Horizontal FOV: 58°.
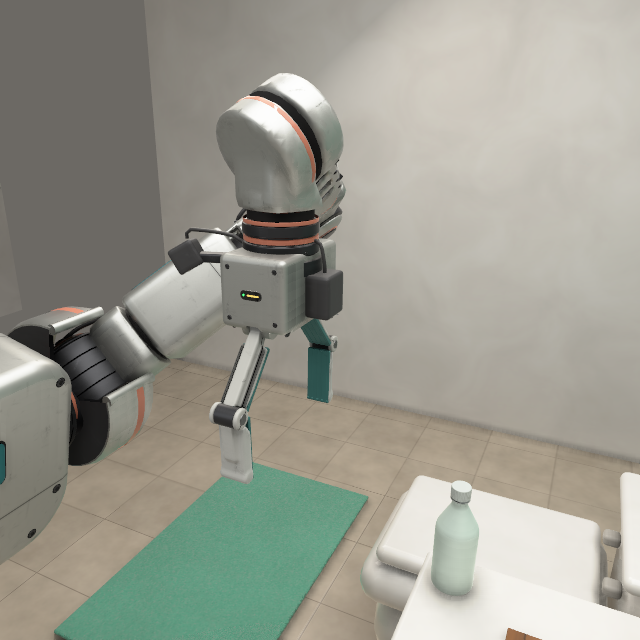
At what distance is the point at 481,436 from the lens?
2.746m

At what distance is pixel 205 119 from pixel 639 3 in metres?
1.969

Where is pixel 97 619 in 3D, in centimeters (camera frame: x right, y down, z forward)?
(-66.1, 89.0, 170.6)

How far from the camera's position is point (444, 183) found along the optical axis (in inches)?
100.30

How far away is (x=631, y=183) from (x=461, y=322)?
902 millimetres

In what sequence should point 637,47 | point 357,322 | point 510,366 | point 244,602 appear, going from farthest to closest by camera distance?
point 357,322 > point 510,366 > point 637,47 > point 244,602

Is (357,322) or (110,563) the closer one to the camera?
(110,563)

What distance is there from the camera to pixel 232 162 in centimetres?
45.7

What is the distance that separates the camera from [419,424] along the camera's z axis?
284.7 cm

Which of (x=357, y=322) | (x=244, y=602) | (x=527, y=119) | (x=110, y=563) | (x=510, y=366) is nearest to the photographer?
(x=244, y=602)

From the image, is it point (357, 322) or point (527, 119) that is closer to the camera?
point (527, 119)

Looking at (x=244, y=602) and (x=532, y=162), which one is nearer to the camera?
(x=244, y=602)

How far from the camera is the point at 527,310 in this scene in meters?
2.556

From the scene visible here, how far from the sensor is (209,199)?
3.114 meters

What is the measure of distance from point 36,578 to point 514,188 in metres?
2.308

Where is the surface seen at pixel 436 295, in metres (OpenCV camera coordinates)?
(0.552, -0.116, 2.719)

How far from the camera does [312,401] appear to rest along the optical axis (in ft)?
10.056

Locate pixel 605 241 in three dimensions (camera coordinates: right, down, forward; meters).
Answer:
(1.163, -0.320, 2.338)

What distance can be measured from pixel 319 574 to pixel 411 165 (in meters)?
1.735

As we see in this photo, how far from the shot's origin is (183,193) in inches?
125.07

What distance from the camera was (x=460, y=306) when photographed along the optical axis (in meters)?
2.684

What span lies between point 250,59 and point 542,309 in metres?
1.803

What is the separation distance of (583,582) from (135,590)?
1310mm
